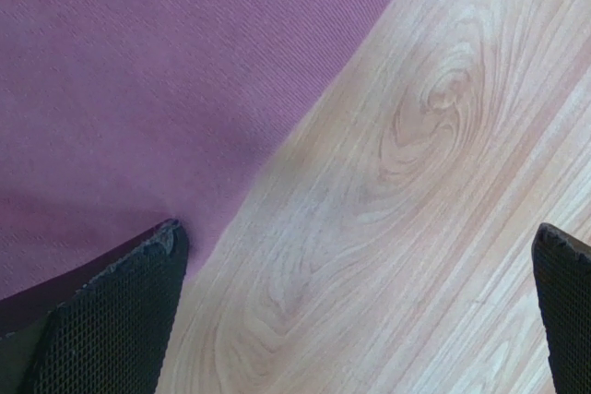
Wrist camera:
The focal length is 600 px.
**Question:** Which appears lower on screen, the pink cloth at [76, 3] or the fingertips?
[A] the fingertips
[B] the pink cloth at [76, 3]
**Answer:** A

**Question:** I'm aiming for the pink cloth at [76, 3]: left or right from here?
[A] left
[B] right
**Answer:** A

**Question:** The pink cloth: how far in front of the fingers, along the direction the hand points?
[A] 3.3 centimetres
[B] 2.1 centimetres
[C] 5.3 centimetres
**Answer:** A

